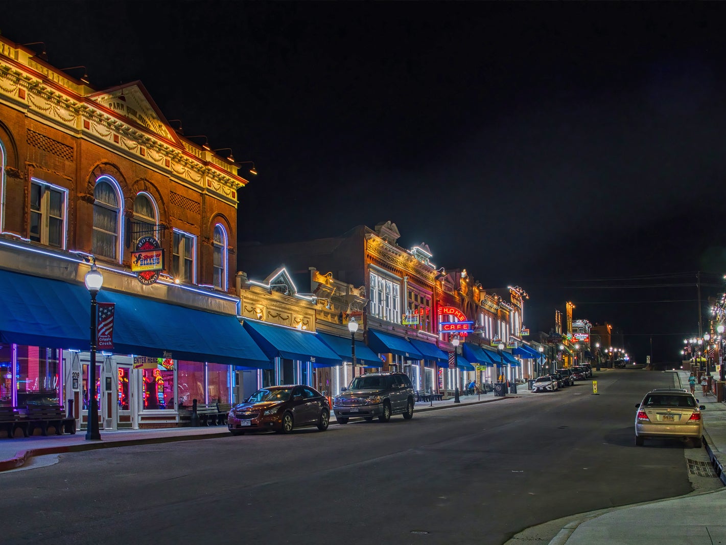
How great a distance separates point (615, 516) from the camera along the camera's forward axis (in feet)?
29.8

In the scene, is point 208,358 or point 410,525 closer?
point 410,525

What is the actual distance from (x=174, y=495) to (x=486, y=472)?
18.8ft

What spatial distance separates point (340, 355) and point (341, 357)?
0.19 m

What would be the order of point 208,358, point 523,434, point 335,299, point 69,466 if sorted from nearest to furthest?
point 69,466 < point 523,434 < point 208,358 < point 335,299

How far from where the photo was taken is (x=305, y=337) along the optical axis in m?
37.9

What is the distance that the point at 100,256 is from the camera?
25431 mm

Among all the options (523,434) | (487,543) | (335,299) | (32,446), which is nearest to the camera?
(487,543)

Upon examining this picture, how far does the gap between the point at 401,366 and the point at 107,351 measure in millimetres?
30780

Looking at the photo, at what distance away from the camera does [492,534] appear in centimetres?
872

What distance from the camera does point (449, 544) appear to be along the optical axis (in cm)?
811

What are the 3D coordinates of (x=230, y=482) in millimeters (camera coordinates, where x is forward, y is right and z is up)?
(12186, -2128, -3361)

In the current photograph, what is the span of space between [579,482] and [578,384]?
228 ft

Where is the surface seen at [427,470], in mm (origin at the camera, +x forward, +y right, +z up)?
(13974, 1181, -3624)

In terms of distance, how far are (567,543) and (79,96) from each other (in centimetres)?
2198

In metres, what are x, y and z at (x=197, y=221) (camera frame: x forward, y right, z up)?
(31.60, -6.88, 2.13)

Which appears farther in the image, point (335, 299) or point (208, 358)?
point (335, 299)

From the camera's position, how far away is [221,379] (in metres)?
31.6

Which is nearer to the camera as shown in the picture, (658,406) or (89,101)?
(658,406)

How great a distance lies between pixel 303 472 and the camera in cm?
1344

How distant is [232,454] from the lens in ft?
55.0

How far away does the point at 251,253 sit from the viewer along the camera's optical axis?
4878 cm

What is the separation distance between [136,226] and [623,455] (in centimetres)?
1851
